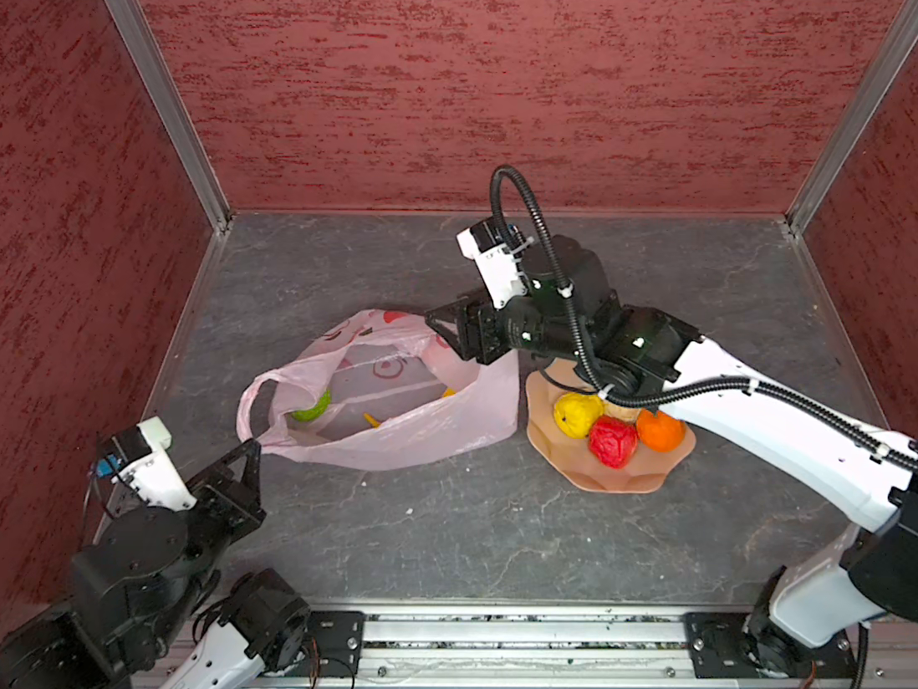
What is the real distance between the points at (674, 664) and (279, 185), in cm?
103.8
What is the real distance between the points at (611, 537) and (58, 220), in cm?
86.5
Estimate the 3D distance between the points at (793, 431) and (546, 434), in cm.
48.4
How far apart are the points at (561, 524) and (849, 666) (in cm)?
38.0
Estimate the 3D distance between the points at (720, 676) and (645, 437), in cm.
29.2
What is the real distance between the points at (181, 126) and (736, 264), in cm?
105.9
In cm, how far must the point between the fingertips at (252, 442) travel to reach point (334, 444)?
10.3
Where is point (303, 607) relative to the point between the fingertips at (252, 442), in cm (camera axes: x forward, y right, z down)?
3.0, 4.5, 19.1
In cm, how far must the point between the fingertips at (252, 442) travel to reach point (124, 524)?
20.0
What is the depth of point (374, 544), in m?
0.834
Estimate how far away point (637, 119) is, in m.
1.090
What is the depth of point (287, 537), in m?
0.843
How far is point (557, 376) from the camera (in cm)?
96.9
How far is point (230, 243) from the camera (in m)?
1.203
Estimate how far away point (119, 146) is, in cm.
94.1
